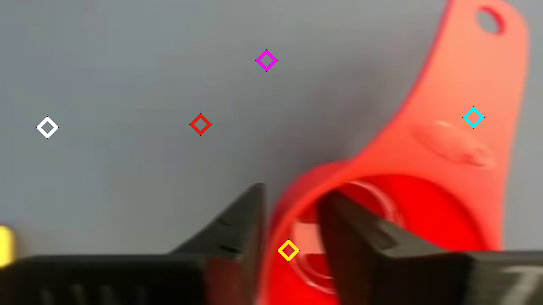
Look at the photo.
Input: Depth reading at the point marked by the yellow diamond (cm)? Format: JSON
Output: {"value_cm": 10.7}
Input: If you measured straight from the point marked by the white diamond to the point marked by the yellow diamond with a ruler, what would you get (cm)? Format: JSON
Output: {"value_cm": 11.1}
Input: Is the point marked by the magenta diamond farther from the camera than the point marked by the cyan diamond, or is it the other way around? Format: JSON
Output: {"value": "point marked by the magenta diamond"}
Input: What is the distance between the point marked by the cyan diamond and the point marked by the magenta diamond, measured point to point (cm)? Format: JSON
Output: {"value_cm": 7.4}
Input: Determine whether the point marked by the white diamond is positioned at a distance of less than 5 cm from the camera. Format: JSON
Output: {"value": false}
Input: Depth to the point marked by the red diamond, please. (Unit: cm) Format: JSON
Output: {"value_cm": 11.8}
